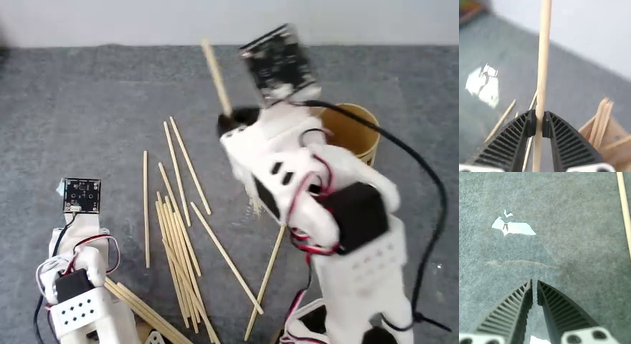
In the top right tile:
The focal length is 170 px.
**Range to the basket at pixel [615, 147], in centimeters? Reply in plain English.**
In this image, the depth of the basket at pixel [615, 147] is roughly 25.1 cm.

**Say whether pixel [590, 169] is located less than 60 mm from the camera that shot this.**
nope

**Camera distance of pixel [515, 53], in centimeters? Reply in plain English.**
The camera is separated from pixel [515, 53] by 53.9 cm.

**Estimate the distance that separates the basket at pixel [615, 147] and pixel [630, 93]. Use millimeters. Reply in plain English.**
The straight-line distance between the basket at pixel [615, 147] and pixel [630, 93] is 271 mm.

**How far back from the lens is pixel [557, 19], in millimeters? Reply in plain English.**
Seen from the camera, pixel [557, 19] lies at a depth of 493 mm.

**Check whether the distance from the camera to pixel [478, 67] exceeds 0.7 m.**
nope

